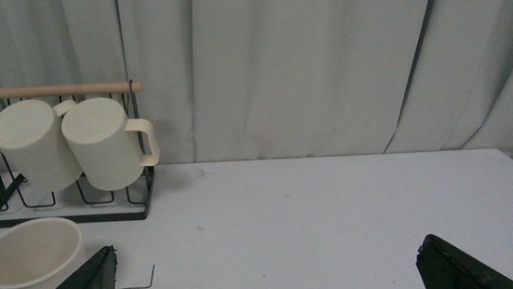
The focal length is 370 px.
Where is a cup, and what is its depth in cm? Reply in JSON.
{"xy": [98, 130], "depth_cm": 42.2}
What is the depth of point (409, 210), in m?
0.520
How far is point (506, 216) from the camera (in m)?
0.504
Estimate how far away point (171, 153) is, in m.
0.626
